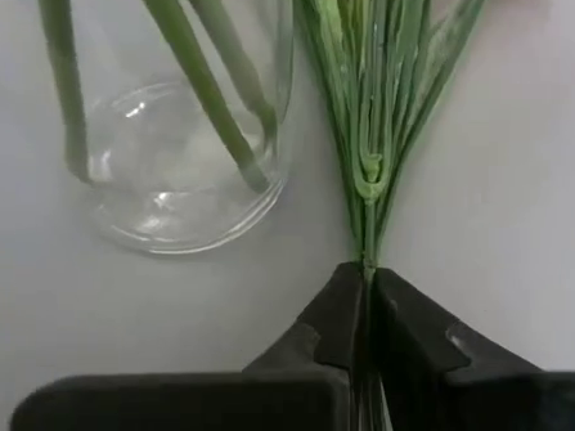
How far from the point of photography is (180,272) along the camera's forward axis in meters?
0.107

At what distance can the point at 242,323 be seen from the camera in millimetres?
104

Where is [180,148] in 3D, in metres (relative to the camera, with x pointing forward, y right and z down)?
(0.123, -0.030, -0.019)

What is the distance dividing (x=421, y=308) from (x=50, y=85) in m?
0.117

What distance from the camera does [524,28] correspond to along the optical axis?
0.148m

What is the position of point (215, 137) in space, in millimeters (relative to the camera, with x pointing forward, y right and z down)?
(125, -21, -23)

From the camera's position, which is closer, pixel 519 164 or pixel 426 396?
pixel 426 396

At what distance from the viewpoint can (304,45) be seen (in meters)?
0.137

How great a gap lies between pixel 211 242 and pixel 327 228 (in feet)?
0.104

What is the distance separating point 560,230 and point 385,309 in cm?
7.5

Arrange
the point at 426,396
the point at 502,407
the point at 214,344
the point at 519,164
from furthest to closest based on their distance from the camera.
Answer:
1. the point at 519,164
2. the point at 214,344
3. the point at 426,396
4. the point at 502,407

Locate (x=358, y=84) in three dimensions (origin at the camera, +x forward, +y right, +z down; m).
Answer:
(0.123, 0.021, -0.039)

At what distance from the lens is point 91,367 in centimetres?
9.9

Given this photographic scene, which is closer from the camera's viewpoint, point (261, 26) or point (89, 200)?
point (89, 200)

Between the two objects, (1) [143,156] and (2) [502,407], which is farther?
(1) [143,156]

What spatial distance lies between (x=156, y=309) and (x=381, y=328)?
0.054 m

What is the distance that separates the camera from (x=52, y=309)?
102 millimetres

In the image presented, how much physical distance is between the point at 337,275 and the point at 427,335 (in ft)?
0.115

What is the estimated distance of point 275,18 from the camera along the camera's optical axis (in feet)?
0.463

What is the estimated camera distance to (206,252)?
4.37 inches

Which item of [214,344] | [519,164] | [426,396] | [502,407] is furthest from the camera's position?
[519,164]

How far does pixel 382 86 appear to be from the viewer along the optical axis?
124 mm
